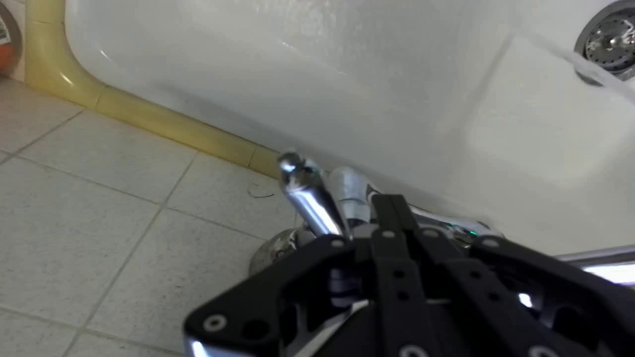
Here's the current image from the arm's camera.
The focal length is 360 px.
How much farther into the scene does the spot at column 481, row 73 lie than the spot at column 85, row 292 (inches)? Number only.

11

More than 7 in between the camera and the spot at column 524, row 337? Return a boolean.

False

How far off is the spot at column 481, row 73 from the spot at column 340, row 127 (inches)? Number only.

9

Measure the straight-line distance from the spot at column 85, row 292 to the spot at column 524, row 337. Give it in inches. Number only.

9

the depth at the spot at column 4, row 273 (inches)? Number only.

8

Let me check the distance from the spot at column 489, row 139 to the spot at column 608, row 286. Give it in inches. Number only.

19

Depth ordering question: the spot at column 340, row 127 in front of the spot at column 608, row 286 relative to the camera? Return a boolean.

False

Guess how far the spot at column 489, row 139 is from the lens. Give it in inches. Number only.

21

